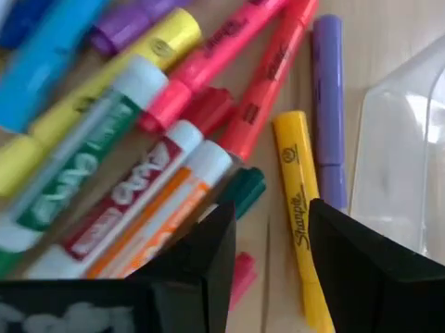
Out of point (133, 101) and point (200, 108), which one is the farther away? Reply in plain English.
I'd go with point (200, 108).
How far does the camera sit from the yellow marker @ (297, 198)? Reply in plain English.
I'd say 0.163 meters.
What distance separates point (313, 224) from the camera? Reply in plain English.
That's 0.097 meters.
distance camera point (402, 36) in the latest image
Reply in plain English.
Estimated at 0.215 meters.
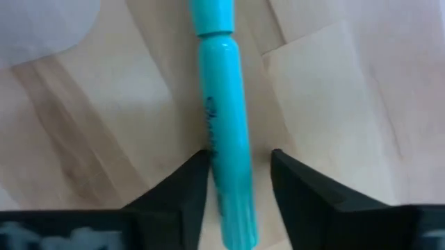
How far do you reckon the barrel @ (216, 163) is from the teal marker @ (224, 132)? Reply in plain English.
About 0.014 meters, straight-line.
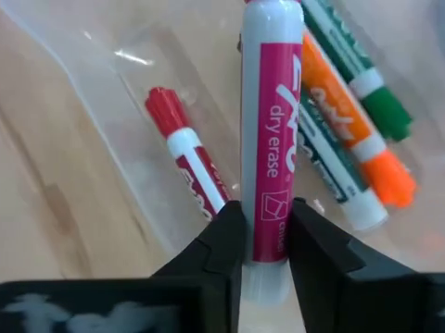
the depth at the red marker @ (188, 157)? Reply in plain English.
0.159 meters.
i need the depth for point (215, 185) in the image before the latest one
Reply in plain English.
Roughly 0.099 meters from the viewpoint.
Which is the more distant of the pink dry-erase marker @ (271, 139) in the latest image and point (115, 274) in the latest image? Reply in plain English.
It's point (115, 274) in the latest image.
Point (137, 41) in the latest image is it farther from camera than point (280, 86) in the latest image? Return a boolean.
True
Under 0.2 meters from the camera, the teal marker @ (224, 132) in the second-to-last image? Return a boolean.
True
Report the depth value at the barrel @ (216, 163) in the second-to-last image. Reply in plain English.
The depth is 0.095 meters.
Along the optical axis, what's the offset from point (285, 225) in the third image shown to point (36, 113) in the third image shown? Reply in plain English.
Point (36, 113) in the third image shown is farther by 0.108 meters.
